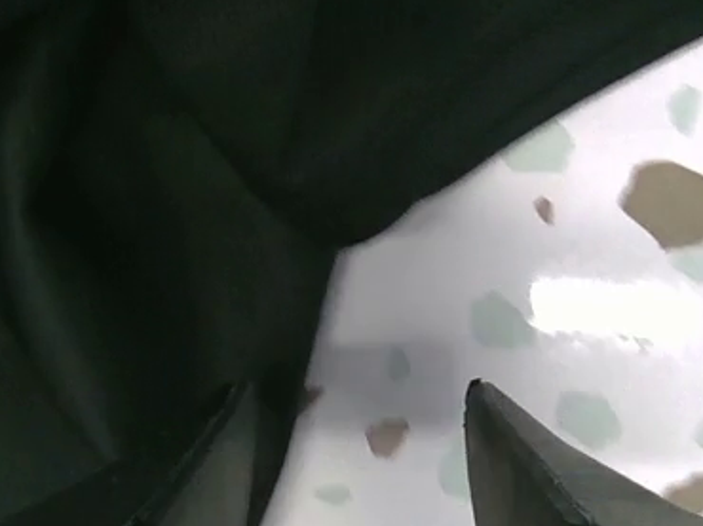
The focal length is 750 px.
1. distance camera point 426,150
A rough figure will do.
About 14 centimetres.
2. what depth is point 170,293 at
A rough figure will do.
16 centimetres or so.
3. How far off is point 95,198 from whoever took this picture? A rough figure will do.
Depth: 15 centimetres.
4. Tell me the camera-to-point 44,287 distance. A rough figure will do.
14 centimetres, roughly.
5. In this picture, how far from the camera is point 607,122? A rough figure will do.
Depth: 14 centimetres.
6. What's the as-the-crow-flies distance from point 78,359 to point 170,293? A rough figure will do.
Around 2 centimetres, point to point.
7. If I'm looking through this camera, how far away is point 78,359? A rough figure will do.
That's 15 centimetres.
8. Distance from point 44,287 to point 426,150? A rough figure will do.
Best guess: 8 centimetres.
